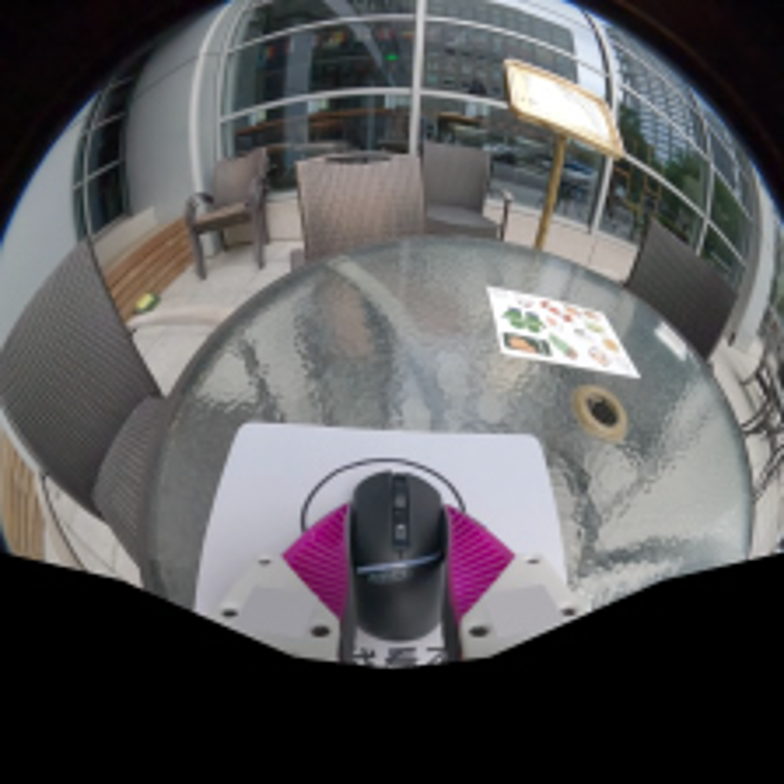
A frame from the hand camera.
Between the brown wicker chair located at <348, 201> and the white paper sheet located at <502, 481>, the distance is 110.7 centimeters.
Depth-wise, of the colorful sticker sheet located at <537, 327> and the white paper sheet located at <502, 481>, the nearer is the white paper sheet.
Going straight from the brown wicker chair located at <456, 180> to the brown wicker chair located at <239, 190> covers 179.7 centimeters.
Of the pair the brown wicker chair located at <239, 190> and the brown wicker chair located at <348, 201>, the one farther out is the brown wicker chair located at <239, 190>.
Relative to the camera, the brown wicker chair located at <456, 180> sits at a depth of 184.4 centimeters.
